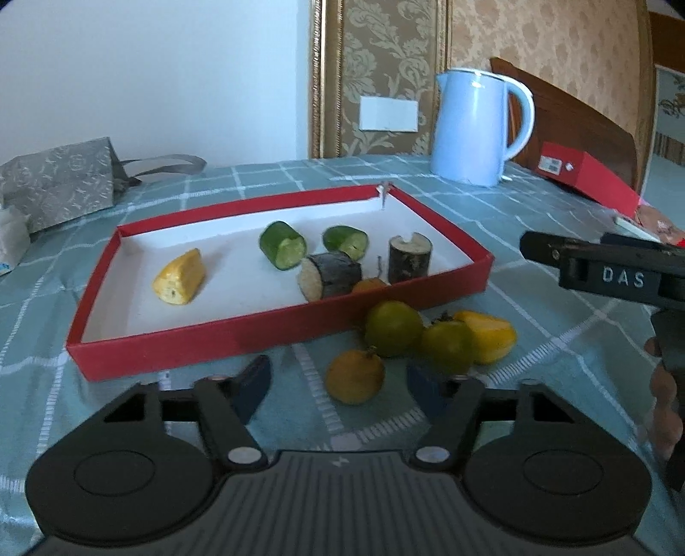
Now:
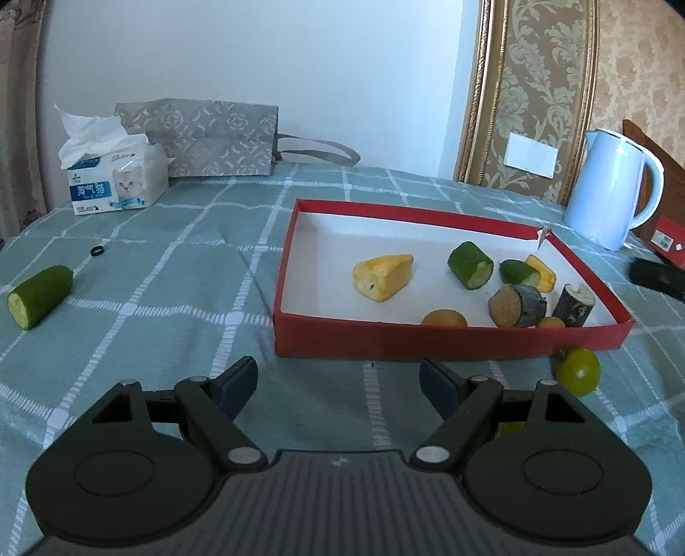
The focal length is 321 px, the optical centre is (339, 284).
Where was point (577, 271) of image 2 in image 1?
[424, 219]
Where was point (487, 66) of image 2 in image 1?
[325, 37]
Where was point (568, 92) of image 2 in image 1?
[421, 43]
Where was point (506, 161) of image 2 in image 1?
[362, 126]
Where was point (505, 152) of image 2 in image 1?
[359, 117]
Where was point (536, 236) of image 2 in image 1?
[377, 194]
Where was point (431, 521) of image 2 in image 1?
on the gripper
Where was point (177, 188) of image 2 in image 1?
[38, 243]
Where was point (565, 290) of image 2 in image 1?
[390, 244]
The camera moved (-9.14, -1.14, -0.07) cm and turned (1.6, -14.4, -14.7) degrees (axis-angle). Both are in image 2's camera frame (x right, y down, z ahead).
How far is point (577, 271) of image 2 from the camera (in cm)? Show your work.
Same point in image 1: (424, 219)
Lens distortion: too large to triangulate
Depth by eye ≈ 28.8 cm
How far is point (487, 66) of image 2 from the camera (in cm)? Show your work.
Same point in image 1: (325, 37)
Lens distortion: too large to triangulate
Depth by eye ≈ 55.0 cm
